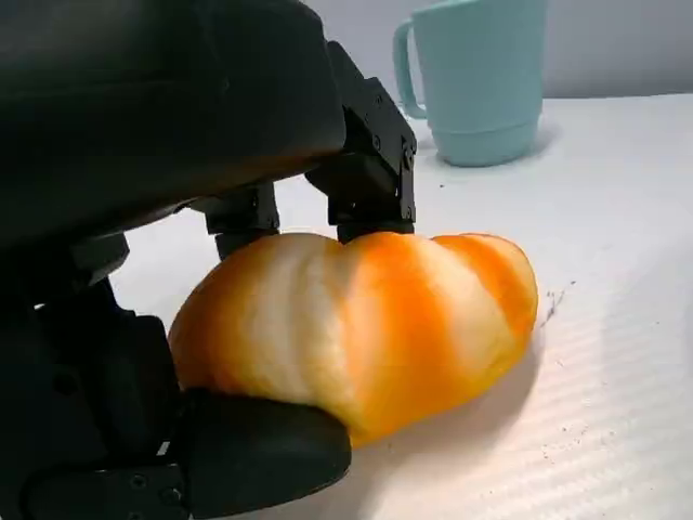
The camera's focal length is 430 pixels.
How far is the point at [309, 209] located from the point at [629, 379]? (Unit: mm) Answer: 207
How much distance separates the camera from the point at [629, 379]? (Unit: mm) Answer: 121
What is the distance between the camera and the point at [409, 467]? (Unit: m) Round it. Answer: 0.11
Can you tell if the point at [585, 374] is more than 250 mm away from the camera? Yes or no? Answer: no
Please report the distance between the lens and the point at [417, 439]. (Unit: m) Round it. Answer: 0.12
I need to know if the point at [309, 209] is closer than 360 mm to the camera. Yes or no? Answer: yes
